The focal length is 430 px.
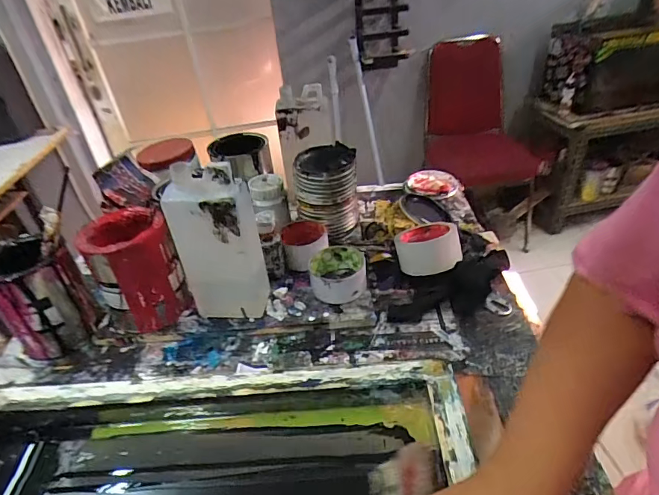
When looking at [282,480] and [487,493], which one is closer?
[487,493]

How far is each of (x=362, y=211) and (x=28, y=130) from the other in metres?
1.551

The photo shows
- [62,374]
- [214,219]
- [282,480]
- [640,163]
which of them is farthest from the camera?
[640,163]

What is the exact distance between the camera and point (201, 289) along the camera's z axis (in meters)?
0.581

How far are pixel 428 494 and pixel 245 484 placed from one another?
0.196 metres

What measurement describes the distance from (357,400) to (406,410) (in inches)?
2.20

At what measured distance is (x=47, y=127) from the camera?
177.5 centimetres

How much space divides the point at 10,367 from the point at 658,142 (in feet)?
8.483

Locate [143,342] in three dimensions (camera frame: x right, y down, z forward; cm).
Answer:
(-26.3, 13.4, 60.1)

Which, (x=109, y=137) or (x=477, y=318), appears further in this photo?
(x=109, y=137)

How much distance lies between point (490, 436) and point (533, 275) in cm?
153.3

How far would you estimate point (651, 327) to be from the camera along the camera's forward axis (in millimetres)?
346

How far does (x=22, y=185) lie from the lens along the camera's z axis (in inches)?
63.30

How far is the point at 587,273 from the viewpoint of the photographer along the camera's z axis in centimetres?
37.0

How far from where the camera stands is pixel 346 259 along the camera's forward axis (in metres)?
0.660

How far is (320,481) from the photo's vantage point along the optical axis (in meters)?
0.427

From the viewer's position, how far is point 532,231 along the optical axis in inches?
83.16

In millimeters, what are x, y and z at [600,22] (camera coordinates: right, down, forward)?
(1264, -1048, 1986)

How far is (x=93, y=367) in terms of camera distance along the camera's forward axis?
0.579 m

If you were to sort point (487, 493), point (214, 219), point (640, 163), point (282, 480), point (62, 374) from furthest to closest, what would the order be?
point (640, 163)
point (62, 374)
point (214, 219)
point (282, 480)
point (487, 493)

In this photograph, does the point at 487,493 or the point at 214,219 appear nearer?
the point at 487,493

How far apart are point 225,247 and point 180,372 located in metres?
0.178

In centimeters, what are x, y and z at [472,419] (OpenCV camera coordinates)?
(16.6, 20.0, 49.4)
